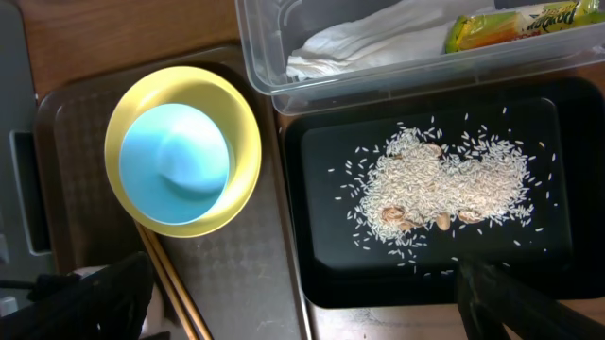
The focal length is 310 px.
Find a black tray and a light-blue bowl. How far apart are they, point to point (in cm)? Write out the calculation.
Black tray: at (352, 277), depth: about 32.7 cm
Light-blue bowl: at (175, 151), depth: about 35.0 cm
Gap across the image: about 24.0 cm
Depth gap = 35.0 - 32.7 = 2.3 cm
Total distance = sqrt(gap across the image^2 + depth gap^2) = sqrt(24.0^2 + 2.3^2) = 24.1 cm
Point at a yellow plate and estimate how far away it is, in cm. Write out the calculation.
Location: (181, 84)
Edges: (182, 66), (182, 236)
Size in pixels = 236 - 66 = 170 px
Actual size: about 18.6 cm
Distance from the camera = focal length * actual size / size in pixels = 310 * 18.6 / 170 = 33.9 cm
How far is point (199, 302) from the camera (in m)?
0.356
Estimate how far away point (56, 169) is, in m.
0.381
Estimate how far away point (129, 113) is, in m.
0.348
